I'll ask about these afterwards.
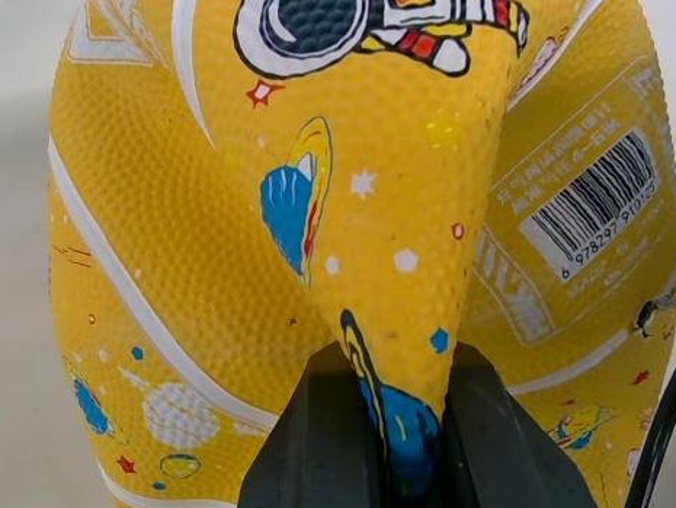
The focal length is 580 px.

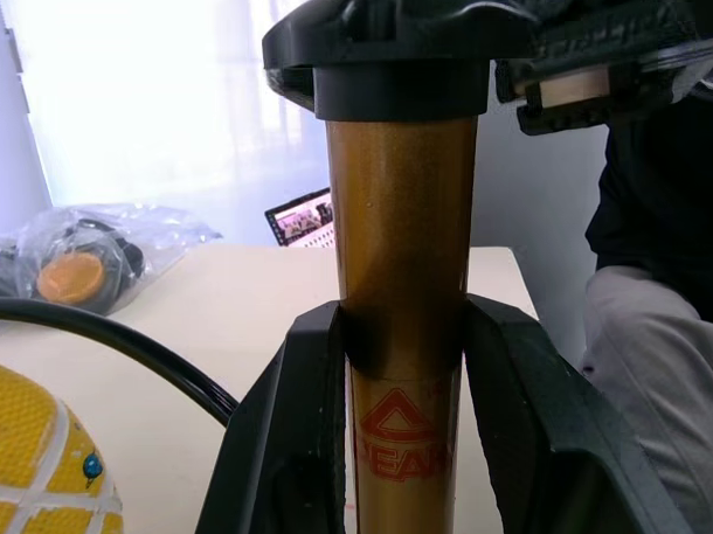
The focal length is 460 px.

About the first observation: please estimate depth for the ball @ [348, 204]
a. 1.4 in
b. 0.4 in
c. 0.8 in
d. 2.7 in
d

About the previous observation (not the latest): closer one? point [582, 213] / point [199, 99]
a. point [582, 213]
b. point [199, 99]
b

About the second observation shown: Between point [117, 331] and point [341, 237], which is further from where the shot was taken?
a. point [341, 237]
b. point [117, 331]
b

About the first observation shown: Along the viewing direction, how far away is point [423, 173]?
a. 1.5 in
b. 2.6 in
b

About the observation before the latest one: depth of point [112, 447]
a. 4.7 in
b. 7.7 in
a

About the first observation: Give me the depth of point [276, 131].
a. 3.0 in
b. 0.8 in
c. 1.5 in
a

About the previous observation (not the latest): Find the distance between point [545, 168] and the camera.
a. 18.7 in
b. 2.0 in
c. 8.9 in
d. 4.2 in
d

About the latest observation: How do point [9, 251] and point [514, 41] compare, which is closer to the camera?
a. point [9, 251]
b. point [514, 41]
b

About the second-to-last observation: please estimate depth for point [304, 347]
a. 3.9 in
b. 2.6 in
a

